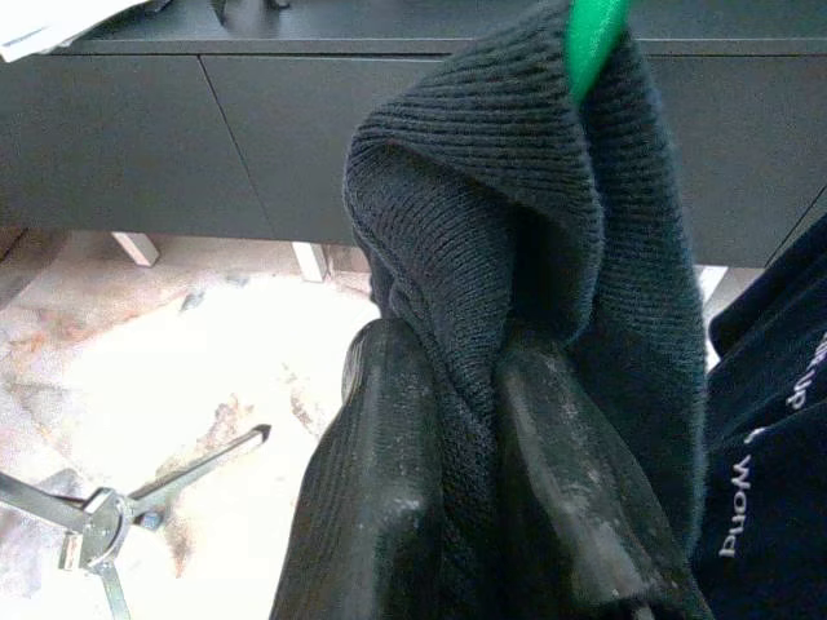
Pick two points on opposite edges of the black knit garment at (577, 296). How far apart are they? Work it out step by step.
True span ≈ 3.9 cm
Edges: (418, 334), (691, 270)
Span in the image = √((691 - 418)² + (334 - 270)²) = 280 px
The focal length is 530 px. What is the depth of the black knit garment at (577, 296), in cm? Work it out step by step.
Depth = focal length × true span / span in the image = 530 × 3.9 / 280 = 7.4 cm
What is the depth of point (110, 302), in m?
1.060
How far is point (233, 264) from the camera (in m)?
1.092
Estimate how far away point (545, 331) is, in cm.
8.2
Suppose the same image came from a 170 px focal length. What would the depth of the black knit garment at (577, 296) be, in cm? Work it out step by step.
Depth = focal length × true span / span in the image = 170 × 3.9 / 280 = 2.4 cm
